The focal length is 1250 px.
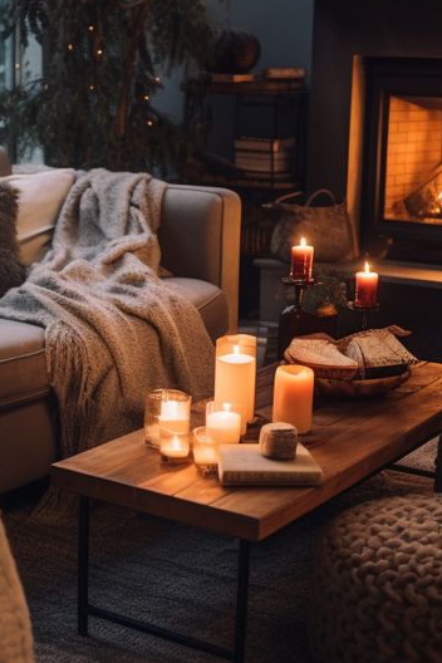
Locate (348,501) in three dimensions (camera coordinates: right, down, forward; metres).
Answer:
(0.31, 0.41, 3.09)

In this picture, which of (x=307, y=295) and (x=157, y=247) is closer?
(x=307, y=295)

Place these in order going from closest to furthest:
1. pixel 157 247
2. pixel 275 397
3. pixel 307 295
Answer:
pixel 275 397 < pixel 307 295 < pixel 157 247

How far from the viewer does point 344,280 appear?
3.23m

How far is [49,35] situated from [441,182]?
59.4 inches

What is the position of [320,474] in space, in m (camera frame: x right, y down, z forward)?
(0.17, 0.25, 2.23)

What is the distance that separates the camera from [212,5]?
15.9 feet

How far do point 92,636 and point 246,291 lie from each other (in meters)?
2.62

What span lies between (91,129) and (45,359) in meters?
1.70

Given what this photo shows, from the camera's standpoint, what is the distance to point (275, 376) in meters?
2.54

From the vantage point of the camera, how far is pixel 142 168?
4589 millimetres

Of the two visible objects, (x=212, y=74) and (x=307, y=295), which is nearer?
(x=307, y=295)

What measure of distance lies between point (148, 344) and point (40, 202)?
723mm

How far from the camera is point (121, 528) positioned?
9.53 ft

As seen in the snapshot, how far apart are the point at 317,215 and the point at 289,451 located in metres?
2.16

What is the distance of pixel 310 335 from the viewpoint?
9.37 ft

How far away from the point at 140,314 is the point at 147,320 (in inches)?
1.1

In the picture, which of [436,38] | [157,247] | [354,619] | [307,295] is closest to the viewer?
[354,619]

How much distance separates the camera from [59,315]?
9.98 feet

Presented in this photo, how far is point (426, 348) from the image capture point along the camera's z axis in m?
4.33

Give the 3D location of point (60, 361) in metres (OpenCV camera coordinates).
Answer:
(-0.38, 0.07, 2.96)

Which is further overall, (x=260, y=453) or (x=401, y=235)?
(x=401, y=235)

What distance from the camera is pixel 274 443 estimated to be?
7.40ft
